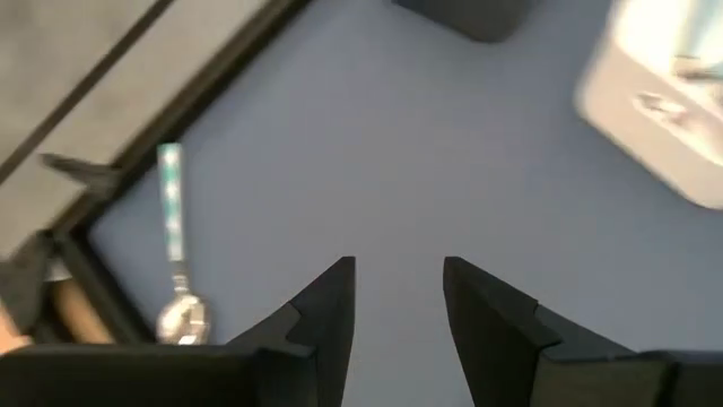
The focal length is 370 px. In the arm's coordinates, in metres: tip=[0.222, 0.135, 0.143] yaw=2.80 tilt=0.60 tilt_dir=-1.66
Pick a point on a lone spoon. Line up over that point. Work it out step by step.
Lone spoon: at (175, 260)
Spot straight below the gripper: (417, 283)
Offset right in the picture: about -0.187 m
Offset up in the picture: about 0.019 m
Picture right, in the arm's axes = (cos(yaw), sin(yaw)) = (cos(2.80), sin(2.80)) = (-0.942, 0.335)
Picture up, in the arm's axes = (-sin(yaw), cos(yaw)) = (-0.335, -0.942)
Move = offset right * picture right + offset up * picture up = -0.187 * (-0.942, 0.335) + 0.019 * (-0.335, -0.942) = (0.170, -0.081) m
New position = tip + move = (0.222, 0.135) + (0.170, -0.081) = (0.392, 0.054) m
Length of the move = sqrt(0.170^2 + (-0.081)^2) = 0.188 m
Lined up before moving (within 0.02 m)? 0.188 >= 0.02, so no
